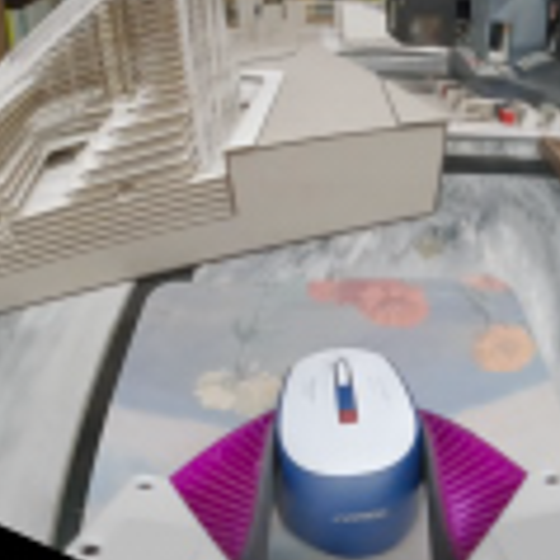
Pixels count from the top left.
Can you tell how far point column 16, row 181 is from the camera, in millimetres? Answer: Approximately 253 mm.
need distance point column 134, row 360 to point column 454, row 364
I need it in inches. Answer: About 7.7 in apart.
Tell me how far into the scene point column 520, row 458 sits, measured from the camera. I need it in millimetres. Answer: Depth: 172 mm.
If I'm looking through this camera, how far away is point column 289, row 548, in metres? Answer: That's 0.157 m.
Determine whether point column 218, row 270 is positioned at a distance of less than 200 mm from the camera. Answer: No.
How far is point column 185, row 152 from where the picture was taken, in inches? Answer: It's about 10.2 in away.
